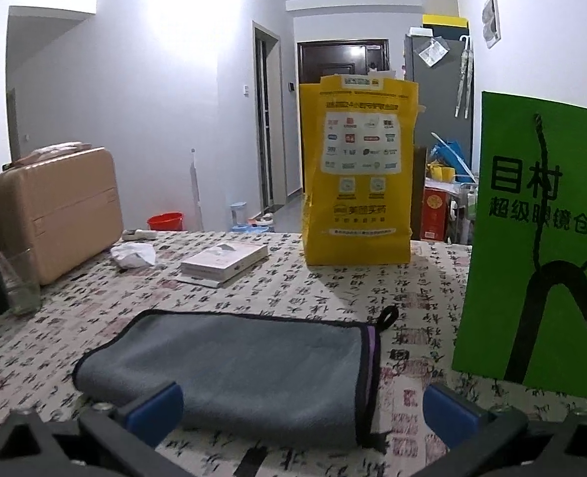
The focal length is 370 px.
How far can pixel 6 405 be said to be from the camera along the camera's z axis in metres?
0.288

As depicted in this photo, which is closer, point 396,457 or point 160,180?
point 396,457

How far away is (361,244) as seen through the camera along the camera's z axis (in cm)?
59.1

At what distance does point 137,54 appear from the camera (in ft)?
9.298

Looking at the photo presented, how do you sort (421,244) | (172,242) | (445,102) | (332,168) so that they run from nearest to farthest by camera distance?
(332,168) < (421,244) < (172,242) < (445,102)

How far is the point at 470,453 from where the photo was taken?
6.0 centimetres

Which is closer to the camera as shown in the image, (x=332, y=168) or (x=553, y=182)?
(x=553, y=182)

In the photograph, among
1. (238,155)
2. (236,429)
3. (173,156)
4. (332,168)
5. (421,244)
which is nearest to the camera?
(236,429)

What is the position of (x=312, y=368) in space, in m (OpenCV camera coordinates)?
(0.017, 0.119, 0.325)

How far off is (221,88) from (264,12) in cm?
143.9

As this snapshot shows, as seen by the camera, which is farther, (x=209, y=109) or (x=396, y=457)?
(x=209, y=109)

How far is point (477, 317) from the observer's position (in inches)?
12.42

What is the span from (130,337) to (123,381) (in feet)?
0.318

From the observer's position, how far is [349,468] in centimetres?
23.2

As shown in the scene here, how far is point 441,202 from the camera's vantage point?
6.165ft

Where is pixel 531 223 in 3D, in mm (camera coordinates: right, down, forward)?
(201, -20, 269)

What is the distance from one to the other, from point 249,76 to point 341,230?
10.622 feet

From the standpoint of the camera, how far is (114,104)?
3.016 m

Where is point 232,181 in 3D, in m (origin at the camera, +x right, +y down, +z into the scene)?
(-0.526, -0.500, 3.188)

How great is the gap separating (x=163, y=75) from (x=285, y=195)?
215.9 centimetres

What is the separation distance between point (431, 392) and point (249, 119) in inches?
139.37

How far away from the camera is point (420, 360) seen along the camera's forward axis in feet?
1.159

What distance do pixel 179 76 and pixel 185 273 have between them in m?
2.747
